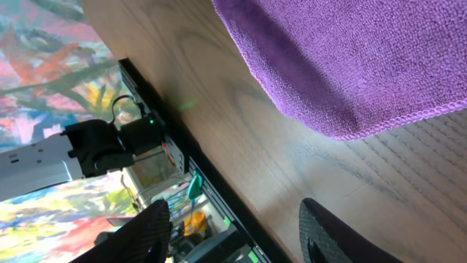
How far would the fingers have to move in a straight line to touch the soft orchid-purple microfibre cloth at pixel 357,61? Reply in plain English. It measures 11.3 cm.
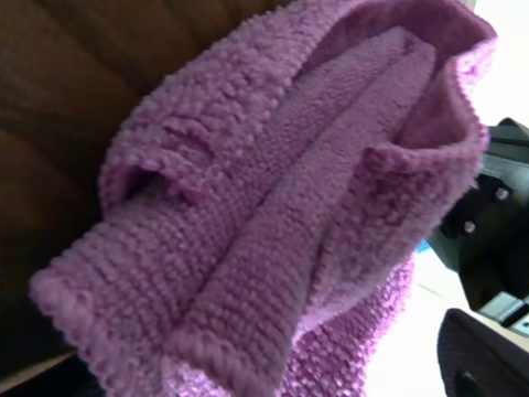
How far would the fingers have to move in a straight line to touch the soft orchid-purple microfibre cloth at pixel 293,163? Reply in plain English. It measures 4.5 cm.
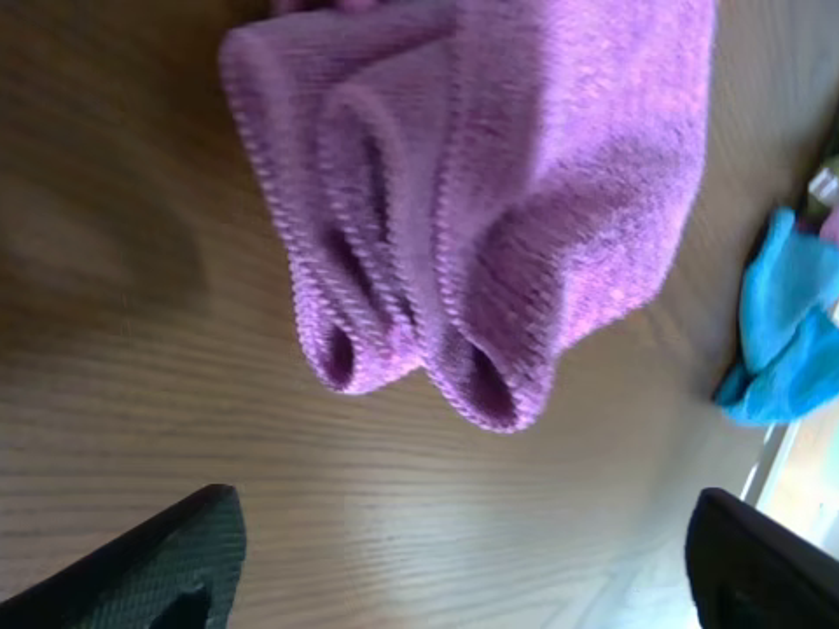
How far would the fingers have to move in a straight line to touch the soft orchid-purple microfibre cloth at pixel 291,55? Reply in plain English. It measures 8.7 cm.
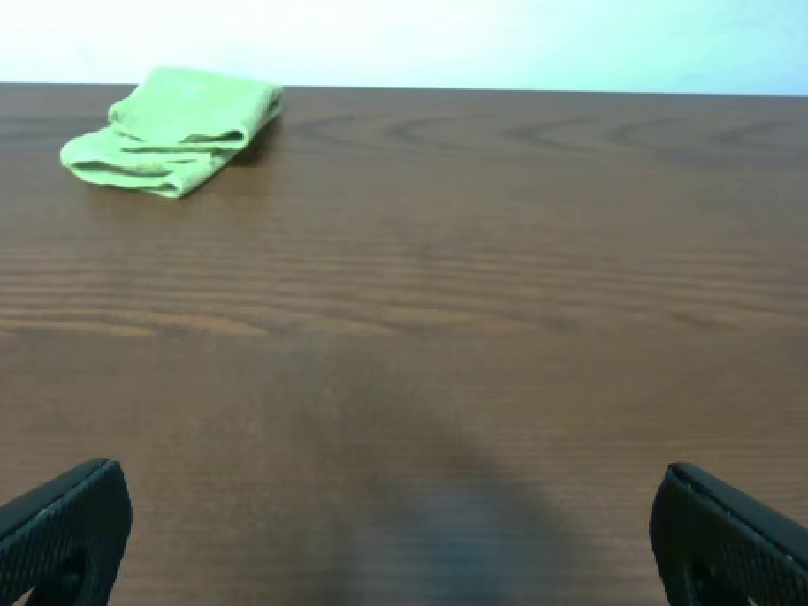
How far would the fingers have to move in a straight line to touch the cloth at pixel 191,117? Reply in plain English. It measures 42.5 cm.
